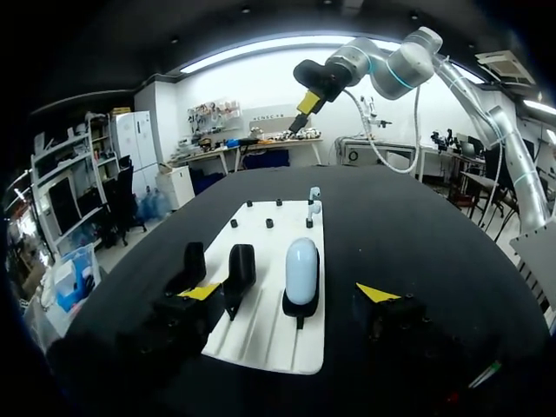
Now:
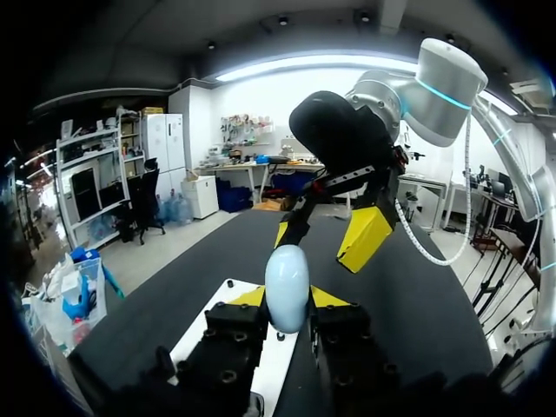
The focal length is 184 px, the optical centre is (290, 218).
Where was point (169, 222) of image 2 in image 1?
[149, 220]
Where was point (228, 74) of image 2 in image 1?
[192, 65]
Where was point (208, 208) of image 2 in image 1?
[184, 197]
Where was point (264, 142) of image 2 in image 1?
[232, 126]
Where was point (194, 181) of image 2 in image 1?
[168, 173]
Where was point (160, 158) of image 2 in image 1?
[132, 156]
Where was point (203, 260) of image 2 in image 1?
[206, 205]
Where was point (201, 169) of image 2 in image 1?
[173, 162]
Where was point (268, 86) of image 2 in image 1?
[232, 72]
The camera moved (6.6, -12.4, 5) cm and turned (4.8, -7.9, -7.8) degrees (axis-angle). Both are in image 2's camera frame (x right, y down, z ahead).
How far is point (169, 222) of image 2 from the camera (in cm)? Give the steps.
Same point in image 1: (149, 220)
Lens distortion: too large to triangulate
Depth ~ 256.4 cm
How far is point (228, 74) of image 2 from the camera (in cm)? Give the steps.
Same point in image 1: (192, 65)
Lens distortion: too large to triangulate
Depth ~ 231.5 cm
